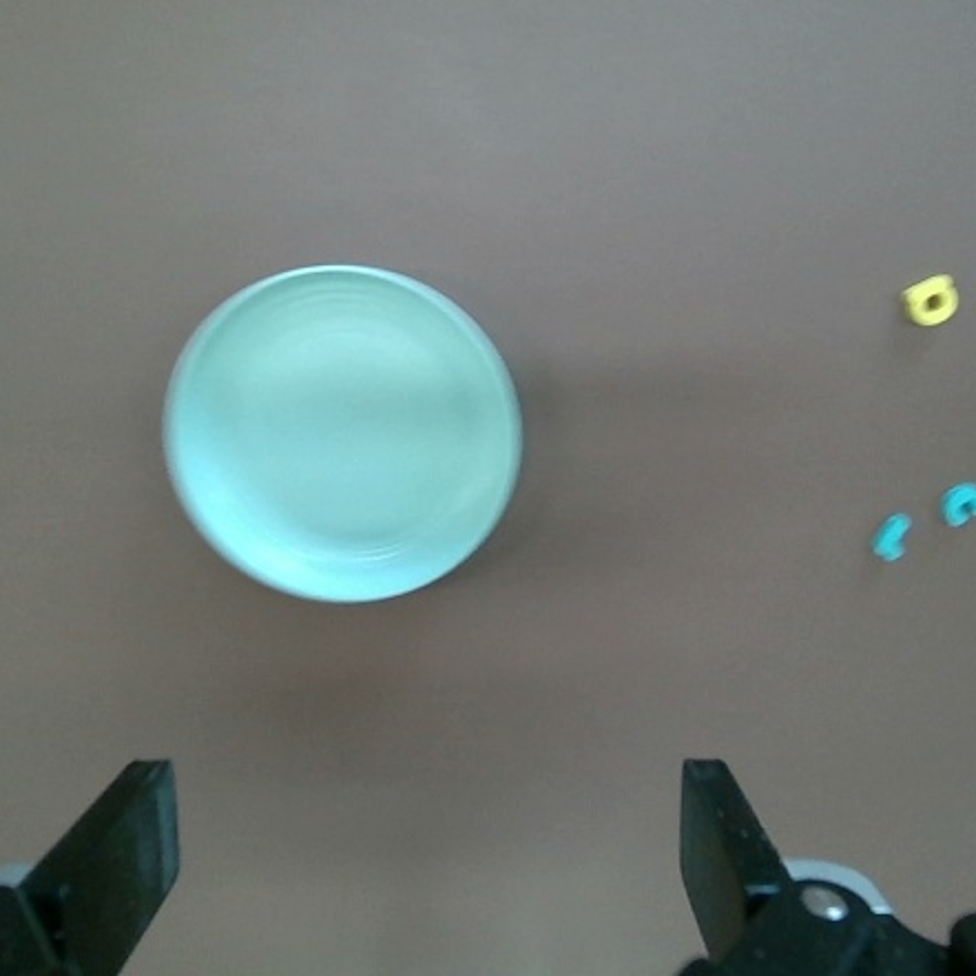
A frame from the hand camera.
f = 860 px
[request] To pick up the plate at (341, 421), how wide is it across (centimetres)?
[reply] 20.2 centimeters
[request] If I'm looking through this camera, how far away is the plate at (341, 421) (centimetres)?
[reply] 50.9 centimeters
